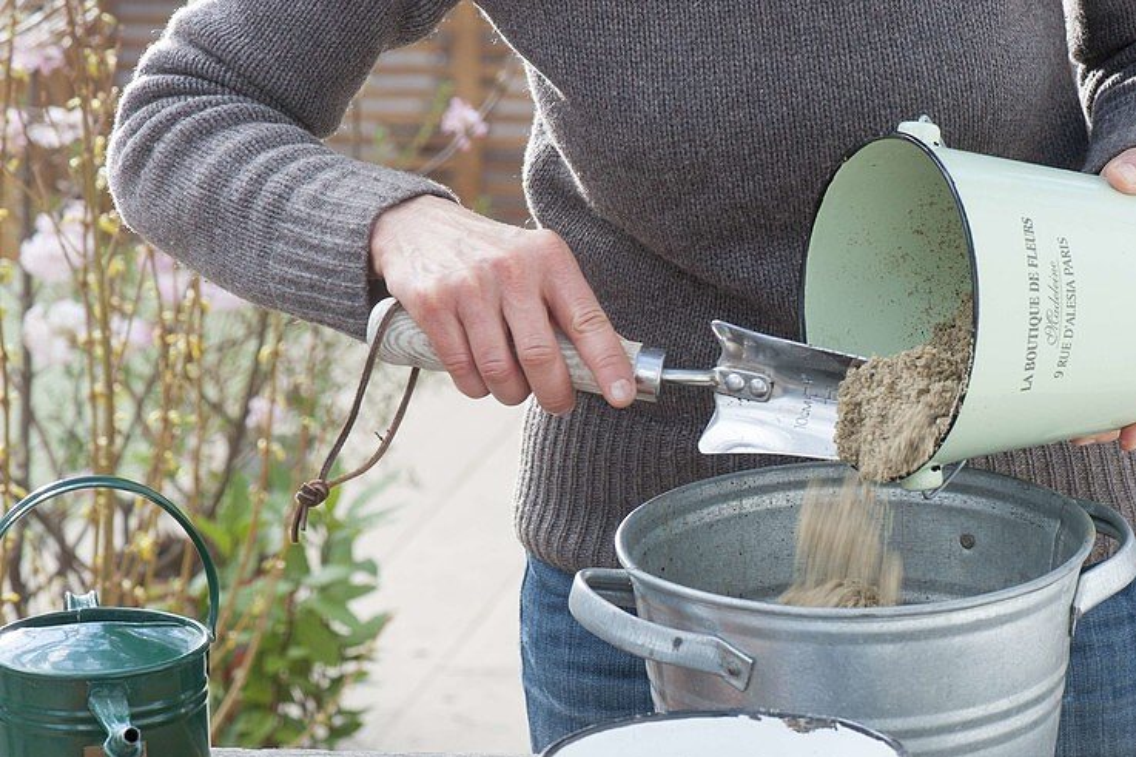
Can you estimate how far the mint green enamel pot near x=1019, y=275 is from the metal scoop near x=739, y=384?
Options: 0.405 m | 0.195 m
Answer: 0.195 m
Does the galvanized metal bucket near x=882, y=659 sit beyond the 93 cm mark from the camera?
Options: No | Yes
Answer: Yes
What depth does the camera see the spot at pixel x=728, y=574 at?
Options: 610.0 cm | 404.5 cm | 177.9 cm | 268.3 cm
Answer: 177.9 cm
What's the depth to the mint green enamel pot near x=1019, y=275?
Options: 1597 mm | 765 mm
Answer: 1597 mm
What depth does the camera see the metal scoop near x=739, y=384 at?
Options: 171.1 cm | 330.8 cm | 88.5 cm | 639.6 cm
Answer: 171.1 cm
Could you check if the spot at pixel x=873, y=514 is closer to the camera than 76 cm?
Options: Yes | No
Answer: No
